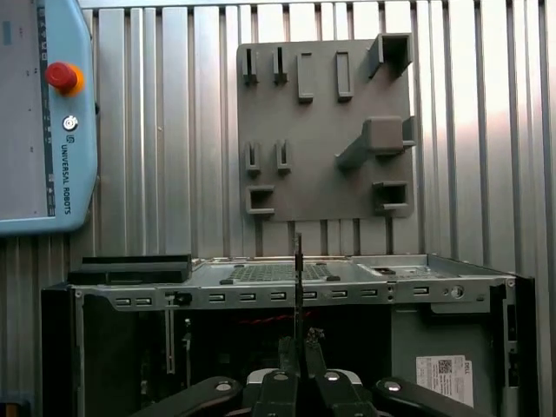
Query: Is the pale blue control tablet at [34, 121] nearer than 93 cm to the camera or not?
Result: yep
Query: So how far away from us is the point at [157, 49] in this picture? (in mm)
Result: About 422 mm from the camera.
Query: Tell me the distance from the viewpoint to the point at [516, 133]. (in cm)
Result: About 41.8 cm from the camera.
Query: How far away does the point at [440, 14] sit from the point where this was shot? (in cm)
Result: It's 42.3 cm away.
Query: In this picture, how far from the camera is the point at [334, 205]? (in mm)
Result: It's roughly 414 mm from the lens.
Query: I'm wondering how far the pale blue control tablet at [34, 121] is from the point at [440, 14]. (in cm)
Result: My estimate is 50.4 cm.
